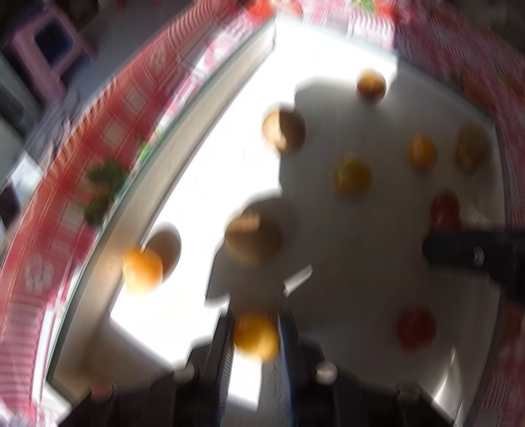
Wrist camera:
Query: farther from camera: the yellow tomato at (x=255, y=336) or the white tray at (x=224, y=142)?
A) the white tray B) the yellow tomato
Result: A
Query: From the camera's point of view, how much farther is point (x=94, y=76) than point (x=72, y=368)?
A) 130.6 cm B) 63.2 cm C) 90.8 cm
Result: C
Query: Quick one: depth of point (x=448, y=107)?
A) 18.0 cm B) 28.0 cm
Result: A
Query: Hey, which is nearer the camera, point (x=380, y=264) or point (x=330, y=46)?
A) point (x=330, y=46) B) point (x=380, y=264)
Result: B
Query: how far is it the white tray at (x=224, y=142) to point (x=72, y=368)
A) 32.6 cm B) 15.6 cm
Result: B
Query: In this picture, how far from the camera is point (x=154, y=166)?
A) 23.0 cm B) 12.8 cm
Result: B
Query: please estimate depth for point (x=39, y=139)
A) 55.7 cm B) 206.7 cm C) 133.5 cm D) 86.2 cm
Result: D
